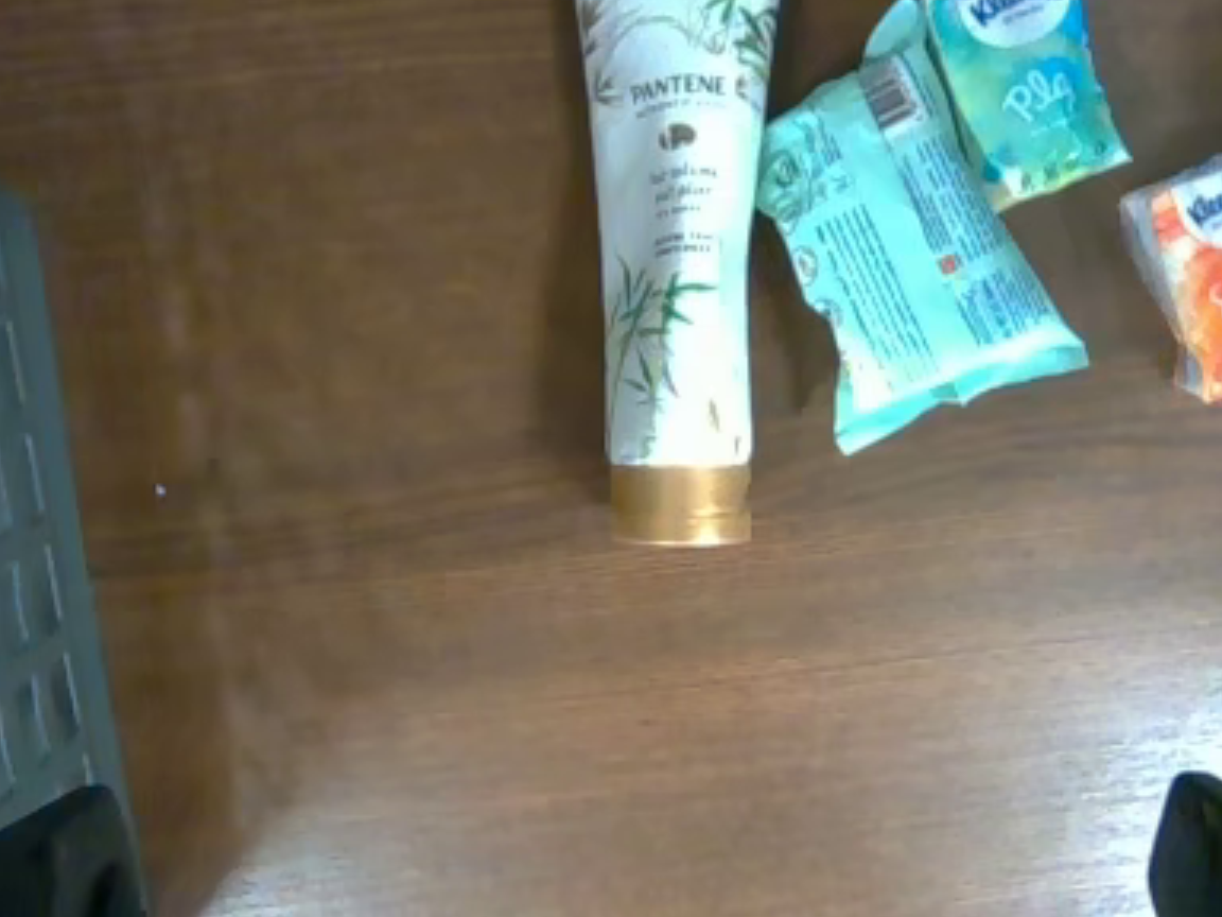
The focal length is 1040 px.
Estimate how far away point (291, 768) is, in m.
0.39
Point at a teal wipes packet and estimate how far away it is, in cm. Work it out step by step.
Location: (921, 284)
Endpoints: (844, 78), (964, 404)
Size in pixels = sqrt((964 - 844)^2 + (404 - 78)^2) = 347 px
Actual size: about 11.2 cm
Depth = focal length * actual size / size in pixels = 1040 * 11.2 / 347 = 33.6 cm
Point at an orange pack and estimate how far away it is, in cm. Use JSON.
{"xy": [1217, 227], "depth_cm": 33.7}
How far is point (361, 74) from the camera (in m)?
0.36
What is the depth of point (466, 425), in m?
0.37
